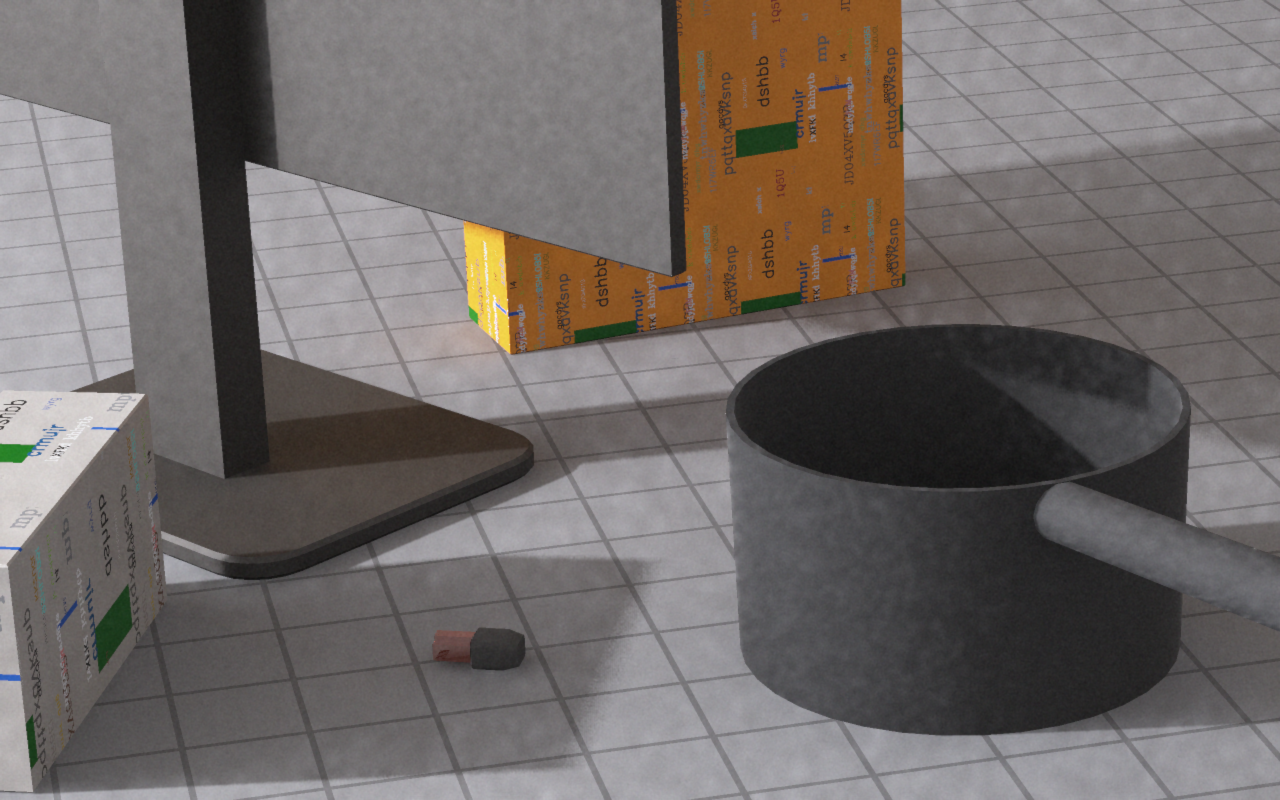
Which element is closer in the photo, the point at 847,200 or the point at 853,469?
the point at 853,469

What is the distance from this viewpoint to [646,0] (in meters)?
1.298

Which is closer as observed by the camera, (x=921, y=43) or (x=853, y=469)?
(x=853, y=469)

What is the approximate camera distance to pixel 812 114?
168.9 centimetres

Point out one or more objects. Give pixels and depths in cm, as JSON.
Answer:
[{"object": "box", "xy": [70, 563], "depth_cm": 130.8}]

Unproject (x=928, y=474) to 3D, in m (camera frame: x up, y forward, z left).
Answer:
(-0.029, 1.427, -0.114)

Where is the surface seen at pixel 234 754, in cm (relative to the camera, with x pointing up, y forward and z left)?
(-12.7, 129.7, 14.5)

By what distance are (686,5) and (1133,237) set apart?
11.19 inches

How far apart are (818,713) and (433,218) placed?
2.028ft

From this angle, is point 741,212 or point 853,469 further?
point 741,212

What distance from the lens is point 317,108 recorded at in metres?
1.446

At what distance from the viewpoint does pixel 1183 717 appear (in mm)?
1295

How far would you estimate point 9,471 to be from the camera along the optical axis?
132.4 centimetres

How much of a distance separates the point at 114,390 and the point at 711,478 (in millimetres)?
285

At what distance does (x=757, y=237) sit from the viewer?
169.9cm

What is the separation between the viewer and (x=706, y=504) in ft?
4.908

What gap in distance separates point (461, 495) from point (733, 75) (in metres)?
0.276

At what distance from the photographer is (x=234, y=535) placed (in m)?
1.459
